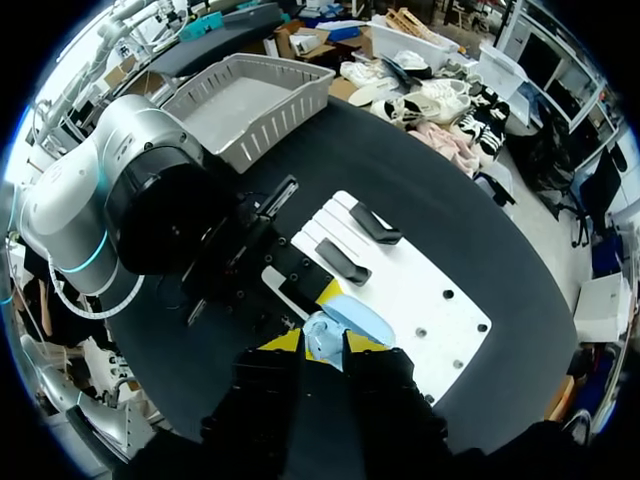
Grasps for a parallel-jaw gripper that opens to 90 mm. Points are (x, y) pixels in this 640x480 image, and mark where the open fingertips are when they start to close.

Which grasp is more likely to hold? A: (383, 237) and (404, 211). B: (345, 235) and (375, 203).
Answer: B

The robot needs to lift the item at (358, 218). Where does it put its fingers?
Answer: [[361, 241], [383, 217]]

